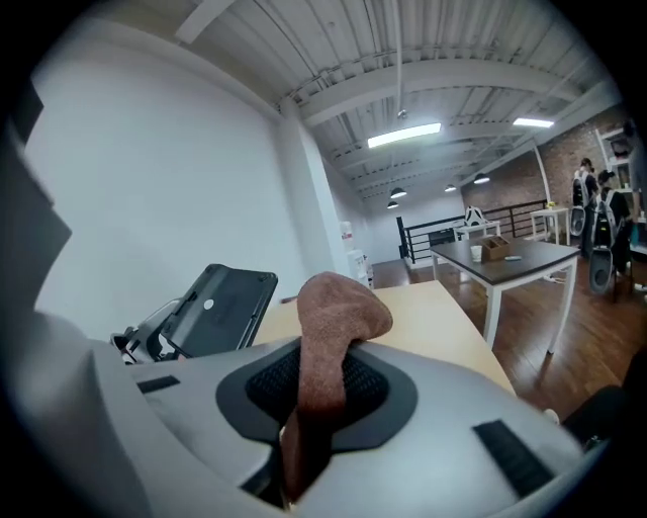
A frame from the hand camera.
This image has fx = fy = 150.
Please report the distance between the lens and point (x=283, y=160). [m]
Around 1.430 meters
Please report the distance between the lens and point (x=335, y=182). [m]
Around 3.181 meters
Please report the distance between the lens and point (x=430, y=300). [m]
Around 0.542 meters
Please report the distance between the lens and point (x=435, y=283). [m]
Around 0.666 meters
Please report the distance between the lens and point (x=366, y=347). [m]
Around 0.080 meters
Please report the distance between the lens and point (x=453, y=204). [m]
Around 4.016 meters
